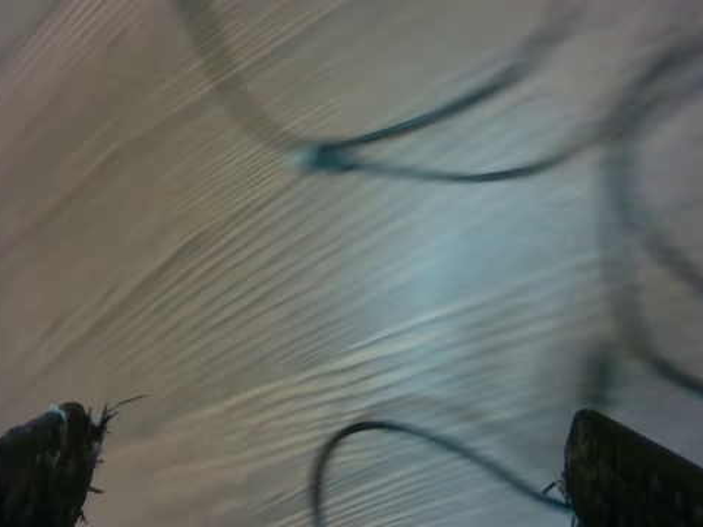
(1) Distance from camera to the point at (x=428, y=258): does it exceed 200 mm? Return a boolean.
Solution: True
(2) Say whether the point at (x=639, y=393) is located less than 410 mm from the camera that shot this. Return a boolean.
Solution: True
(3) Okay, the point at (x=51, y=245) versus the point at (x=223, y=444): which one's closer to the camera?
Solution: The point at (x=223, y=444)
